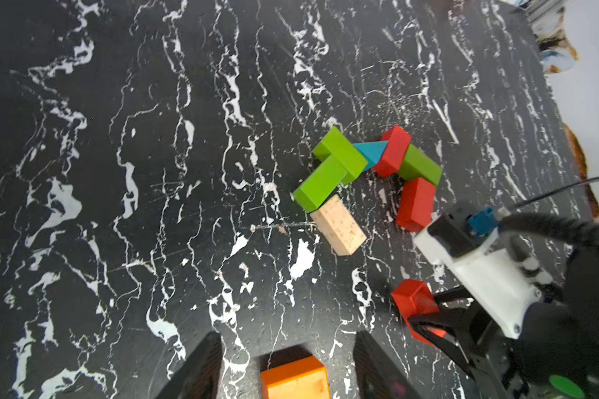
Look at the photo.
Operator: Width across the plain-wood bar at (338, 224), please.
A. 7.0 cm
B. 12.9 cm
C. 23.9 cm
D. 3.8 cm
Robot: D
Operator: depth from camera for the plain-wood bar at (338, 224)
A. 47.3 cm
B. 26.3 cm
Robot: B
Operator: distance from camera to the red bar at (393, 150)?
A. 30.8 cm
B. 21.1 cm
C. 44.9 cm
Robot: A
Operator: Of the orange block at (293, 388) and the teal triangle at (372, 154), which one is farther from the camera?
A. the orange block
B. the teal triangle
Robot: B
